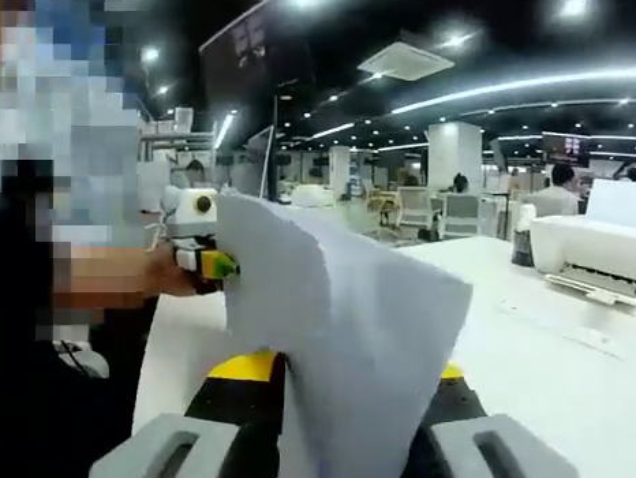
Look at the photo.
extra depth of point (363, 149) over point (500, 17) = 12 feet
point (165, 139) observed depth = 14 feet
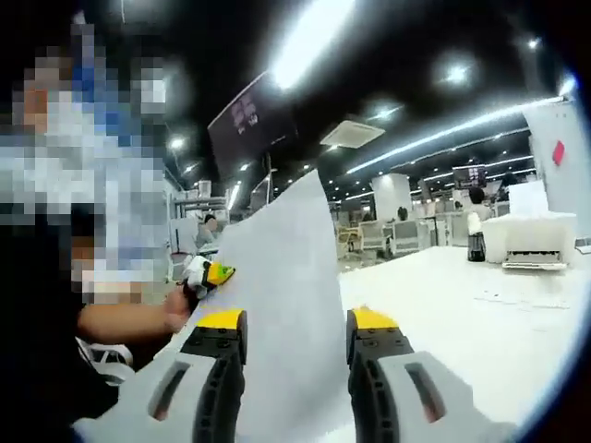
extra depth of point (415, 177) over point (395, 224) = 8 feet
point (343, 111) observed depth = 9 feet
